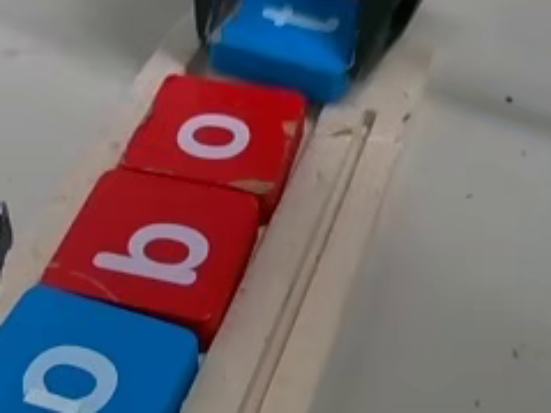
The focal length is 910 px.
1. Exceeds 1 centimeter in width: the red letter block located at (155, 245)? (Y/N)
Y
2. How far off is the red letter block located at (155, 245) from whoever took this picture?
15.9 centimeters
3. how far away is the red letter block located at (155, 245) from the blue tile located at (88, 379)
2.9 centimeters
